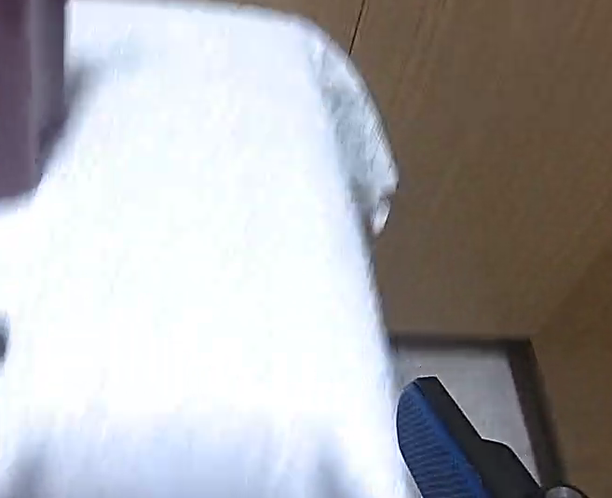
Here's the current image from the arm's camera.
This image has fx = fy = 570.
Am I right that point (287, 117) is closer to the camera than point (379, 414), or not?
no
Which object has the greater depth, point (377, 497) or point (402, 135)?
point (402, 135)
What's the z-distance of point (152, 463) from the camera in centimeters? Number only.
17.1
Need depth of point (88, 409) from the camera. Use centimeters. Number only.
17.7
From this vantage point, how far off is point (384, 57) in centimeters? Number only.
45.1
